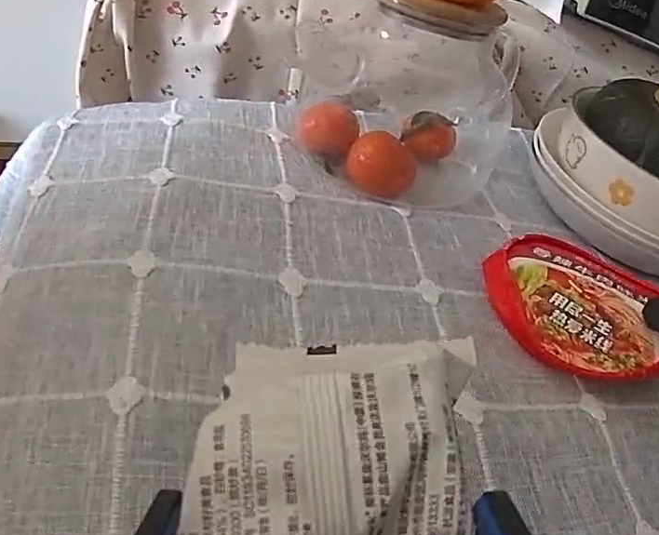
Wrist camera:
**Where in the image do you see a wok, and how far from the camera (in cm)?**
Not in this picture

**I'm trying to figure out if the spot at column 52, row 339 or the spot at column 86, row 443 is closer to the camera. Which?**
The spot at column 86, row 443

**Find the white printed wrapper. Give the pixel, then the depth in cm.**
column 328, row 491, 10.3 cm

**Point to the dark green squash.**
column 653, row 133

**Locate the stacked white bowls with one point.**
column 616, row 203

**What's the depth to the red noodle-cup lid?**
~26.7 cm

